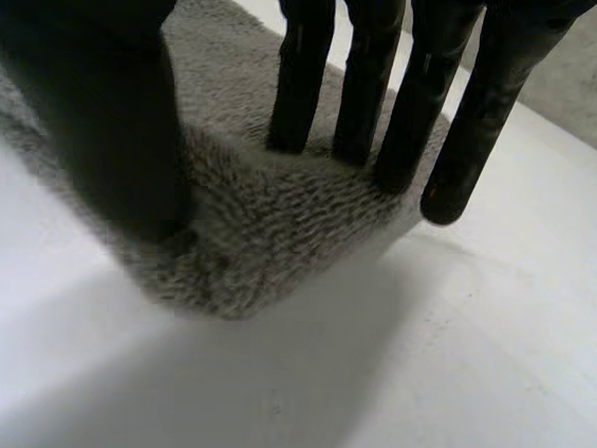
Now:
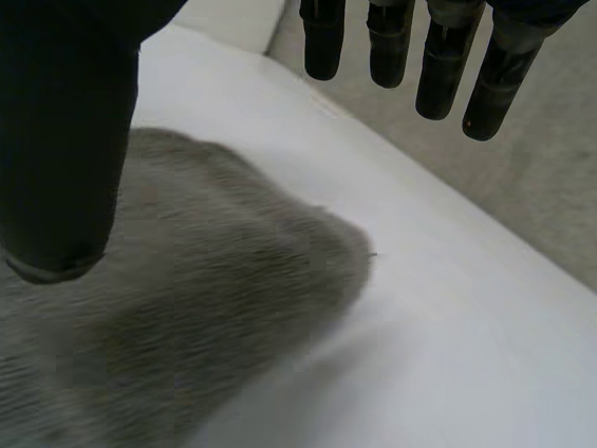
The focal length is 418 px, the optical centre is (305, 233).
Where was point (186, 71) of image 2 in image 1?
out of view
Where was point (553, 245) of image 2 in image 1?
[535, 93]
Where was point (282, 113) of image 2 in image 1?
out of view
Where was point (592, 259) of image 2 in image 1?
[575, 101]
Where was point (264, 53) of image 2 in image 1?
out of view
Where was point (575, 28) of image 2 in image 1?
out of view
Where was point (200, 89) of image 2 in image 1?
out of view
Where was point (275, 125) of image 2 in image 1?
out of view
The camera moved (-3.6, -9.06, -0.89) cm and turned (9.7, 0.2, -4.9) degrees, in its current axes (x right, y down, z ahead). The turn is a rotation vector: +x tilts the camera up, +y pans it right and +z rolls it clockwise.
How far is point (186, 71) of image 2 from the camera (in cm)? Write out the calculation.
Match in image 1: out of view, so can't triangulate
Estimated depth: about 56.8 cm
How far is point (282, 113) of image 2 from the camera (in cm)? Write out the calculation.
Match in image 1: out of view, so can't triangulate
Estimated depth: about 61.2 cm
